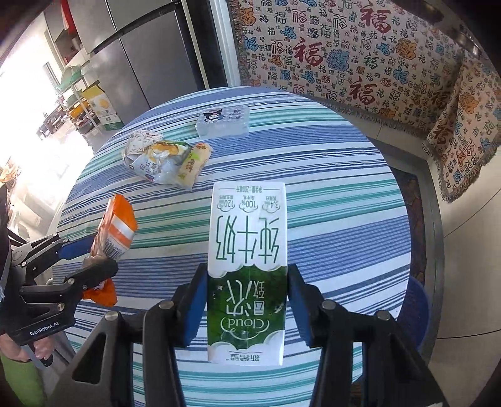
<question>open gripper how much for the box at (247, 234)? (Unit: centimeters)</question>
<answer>4.7 centimeters</answer>
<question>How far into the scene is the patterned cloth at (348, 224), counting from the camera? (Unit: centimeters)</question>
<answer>It's about 21.0 centimeters away.</answer>
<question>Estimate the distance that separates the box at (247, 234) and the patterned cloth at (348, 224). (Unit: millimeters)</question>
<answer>Roughly 154 millimeters.</answer>
